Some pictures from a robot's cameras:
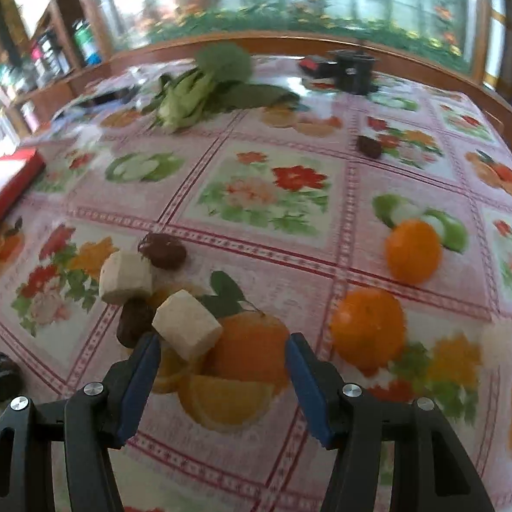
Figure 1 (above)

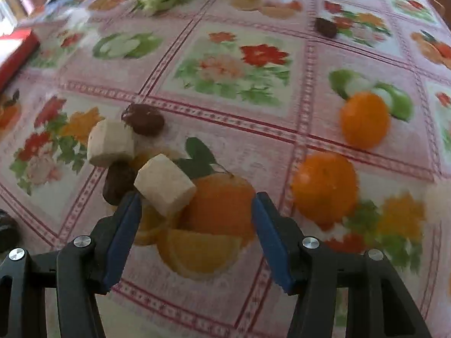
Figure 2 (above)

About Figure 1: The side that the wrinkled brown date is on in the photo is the left.
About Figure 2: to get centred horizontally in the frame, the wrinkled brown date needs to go right.
